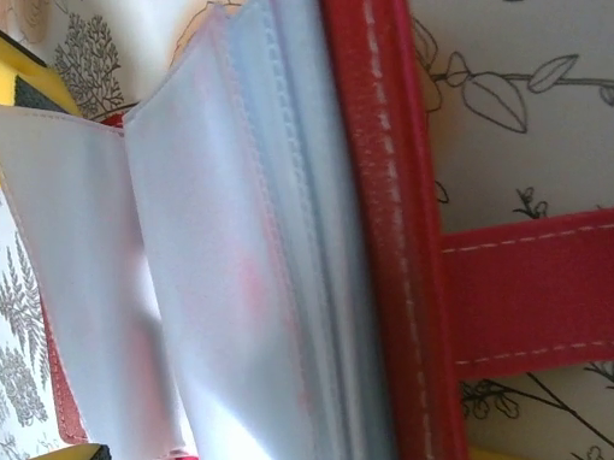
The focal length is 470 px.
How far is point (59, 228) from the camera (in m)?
0.111
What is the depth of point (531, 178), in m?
0.070
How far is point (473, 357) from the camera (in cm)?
7.1
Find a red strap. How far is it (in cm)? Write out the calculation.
Pixel: (542, 290)
Edges: (537, 221), (554, 367)
Size in pixels = √((554 − 537)² + (367 − 221)²) = 147 px
Physical size ≈ 2.1 cm
Distance from the camera = focal length × physical size / size in pixels = 470 × 2.1 / 147 = 6.7 cm
